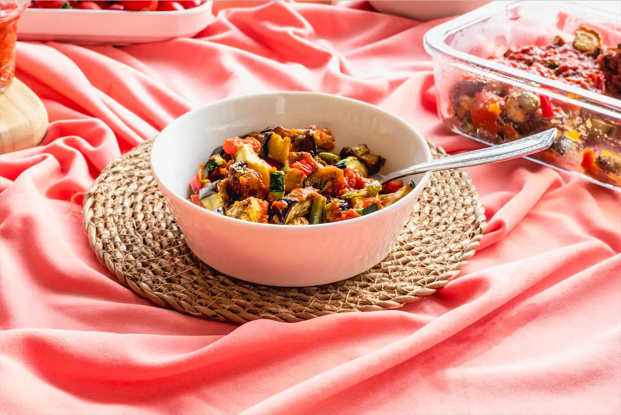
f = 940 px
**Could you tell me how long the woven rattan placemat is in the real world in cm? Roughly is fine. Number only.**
25

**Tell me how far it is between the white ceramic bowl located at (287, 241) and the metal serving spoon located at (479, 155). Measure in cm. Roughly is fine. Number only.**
15

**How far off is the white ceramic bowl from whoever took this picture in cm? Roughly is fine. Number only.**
55

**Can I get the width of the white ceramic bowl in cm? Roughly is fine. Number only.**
16

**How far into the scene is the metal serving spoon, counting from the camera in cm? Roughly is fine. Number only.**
62

